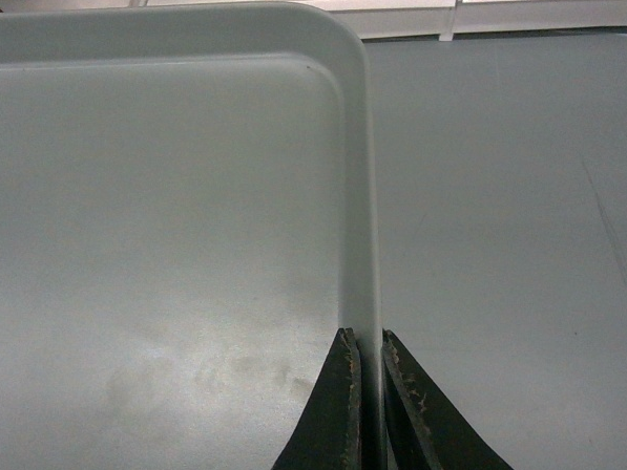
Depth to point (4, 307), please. 4.5 in
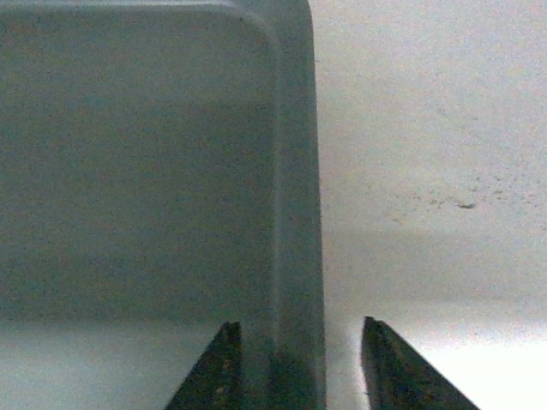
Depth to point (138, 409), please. 3.8 in
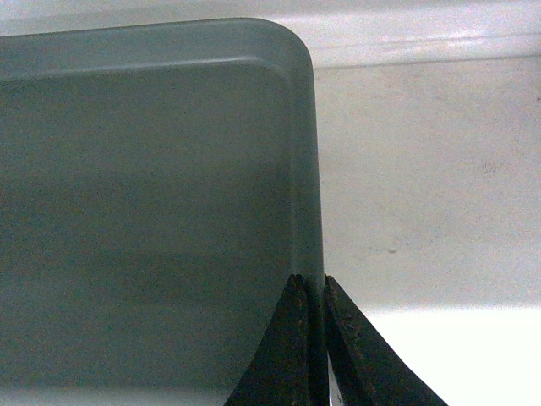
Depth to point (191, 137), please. 5.5 in
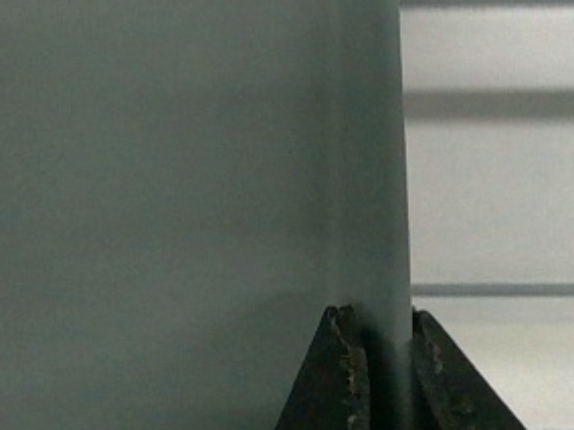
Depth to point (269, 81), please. 4.9 in
